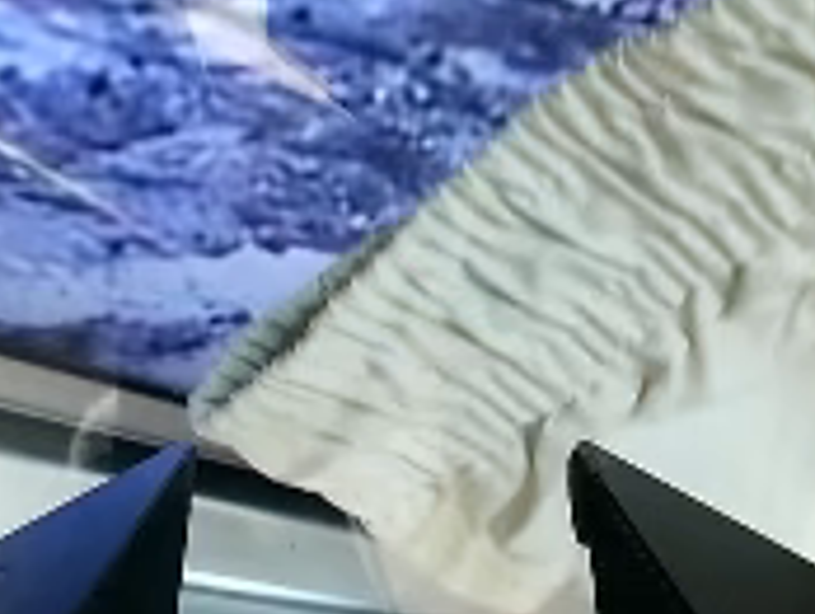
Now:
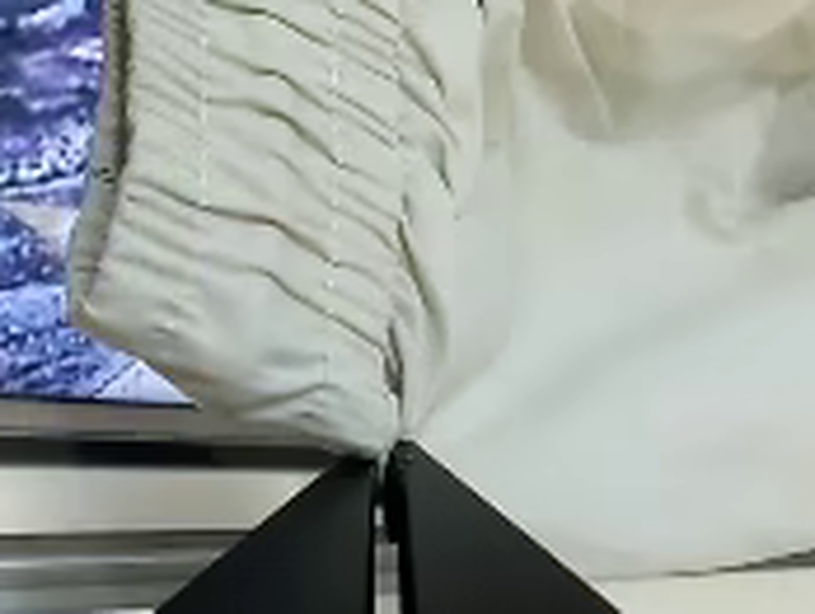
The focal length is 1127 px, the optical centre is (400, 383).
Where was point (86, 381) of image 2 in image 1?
[167, 359]
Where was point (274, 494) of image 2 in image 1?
[385, 564]
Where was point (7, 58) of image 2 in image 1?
out of view
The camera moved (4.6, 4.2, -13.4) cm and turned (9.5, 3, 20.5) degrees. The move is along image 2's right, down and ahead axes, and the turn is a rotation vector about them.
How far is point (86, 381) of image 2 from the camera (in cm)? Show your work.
Same point in image 1: (167, 359)
Lens distortion: small
Corrected for the turn = (167, 359) rotated by (-9.5, -3, -20.5) degrees = (142, 641)
Shift in y = 641 - 381 = 260 px
Pixels from centre = 641 - 383 = 258 px
Depth = (focal length · move down - pixels from centre · move ahead) / shift = (1127 · 4.2 - 258 · (-13.4)) / 260 = (4733.4 - (-3457.2)) / 260 = 8190.6 / 260 = 31.5 cm
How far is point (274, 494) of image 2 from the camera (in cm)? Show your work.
Same point in image 1: (385, 564)
Lens distortion: small
Corrected for the turn = (385, 564) rotated by (-9.5, -3, -20.5) degrees = (426, 763)
Shift in y = 763 - 494 = 269 px
Pixels from centre = 763 - 383 = 380 px
Depth = (focal length · move down - pixels from centre · move ahead) / shift = (1127 · 4.2 - 380 · (-13.4)) / 269 = (4733.4 - (-5092)) / 269 = 9825.4 / 269 = 36.5 cm
